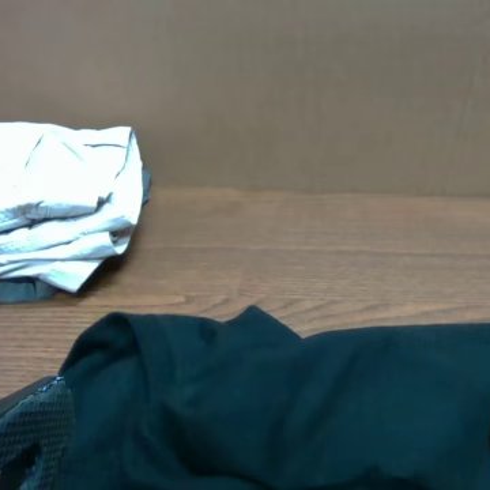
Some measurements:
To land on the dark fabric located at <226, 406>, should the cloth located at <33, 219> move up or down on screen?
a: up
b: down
b
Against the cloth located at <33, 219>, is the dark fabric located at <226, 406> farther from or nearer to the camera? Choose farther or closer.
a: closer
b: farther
a
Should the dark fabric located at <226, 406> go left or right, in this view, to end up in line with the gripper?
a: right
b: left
a
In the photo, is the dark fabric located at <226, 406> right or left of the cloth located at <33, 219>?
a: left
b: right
b
